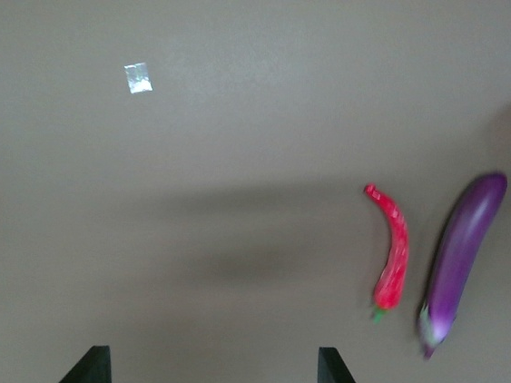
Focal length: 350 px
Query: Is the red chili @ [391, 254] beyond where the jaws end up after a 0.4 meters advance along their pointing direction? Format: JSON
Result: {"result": false}
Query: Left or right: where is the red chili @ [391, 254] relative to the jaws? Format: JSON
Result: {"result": "right"}
